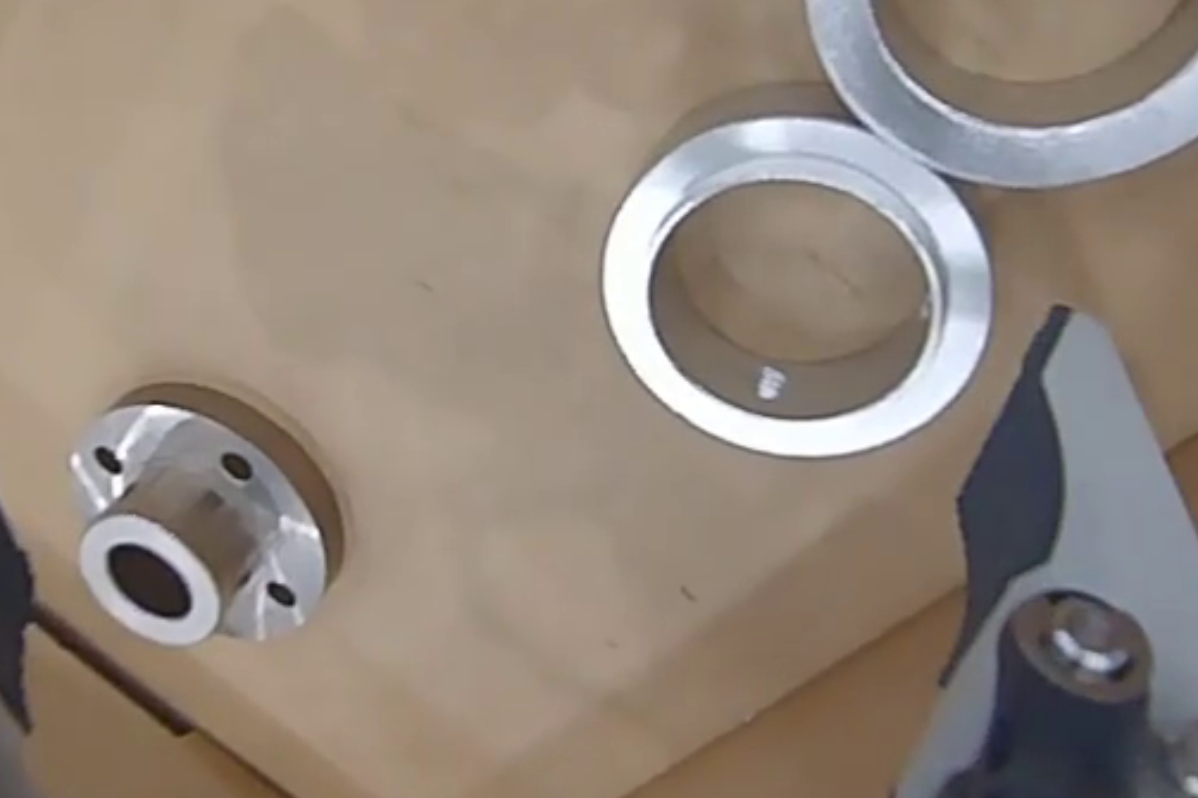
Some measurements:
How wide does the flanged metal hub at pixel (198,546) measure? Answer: Somewhere near 45 millimetres.
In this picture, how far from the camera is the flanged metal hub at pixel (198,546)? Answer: Approximately 200 millimetres.
